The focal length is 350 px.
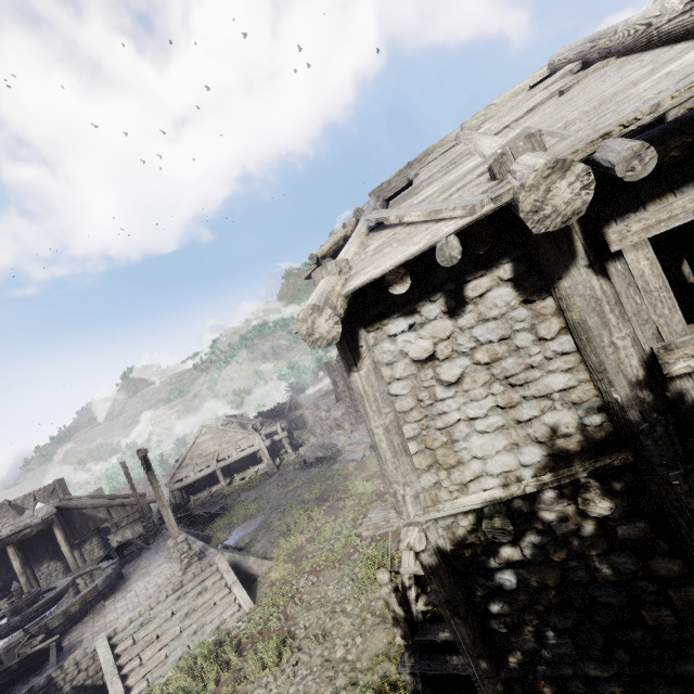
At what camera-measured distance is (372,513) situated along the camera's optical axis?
193 inches

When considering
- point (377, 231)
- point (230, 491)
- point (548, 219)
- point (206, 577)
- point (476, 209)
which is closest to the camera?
point (548, 219)

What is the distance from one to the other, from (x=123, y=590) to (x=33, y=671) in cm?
345

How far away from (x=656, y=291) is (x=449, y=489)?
299 centimetres

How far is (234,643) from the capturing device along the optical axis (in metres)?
9.83

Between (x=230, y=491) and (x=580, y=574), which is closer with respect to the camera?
(x=580, y=574)

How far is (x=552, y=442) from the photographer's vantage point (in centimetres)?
373

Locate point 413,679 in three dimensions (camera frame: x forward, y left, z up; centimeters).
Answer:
(644, -124, -617)

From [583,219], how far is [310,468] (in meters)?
25.4

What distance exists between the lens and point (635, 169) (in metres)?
2.54

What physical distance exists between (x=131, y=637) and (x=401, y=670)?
8.99 m

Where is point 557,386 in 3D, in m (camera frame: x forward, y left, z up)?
(3.68, -2.24, -0.42)

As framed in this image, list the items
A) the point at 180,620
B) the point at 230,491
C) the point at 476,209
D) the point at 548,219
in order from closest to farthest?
the point at 548,219, the point at 476,209, the point at 180,620, the point at 230,491

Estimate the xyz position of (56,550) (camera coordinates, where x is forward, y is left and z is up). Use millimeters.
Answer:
(24109, 20154, -14127)

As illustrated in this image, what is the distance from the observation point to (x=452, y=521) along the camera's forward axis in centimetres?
423

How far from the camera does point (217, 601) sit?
456 inches

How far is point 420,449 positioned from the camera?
14.3 ft

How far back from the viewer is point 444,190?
4.77 metres

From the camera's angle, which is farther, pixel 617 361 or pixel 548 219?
pixel 617 361

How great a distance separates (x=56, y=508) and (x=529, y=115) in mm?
33916

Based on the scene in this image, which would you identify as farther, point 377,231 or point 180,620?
point 180,620

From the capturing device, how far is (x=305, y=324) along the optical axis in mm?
3988

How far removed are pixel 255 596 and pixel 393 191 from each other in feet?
44.9
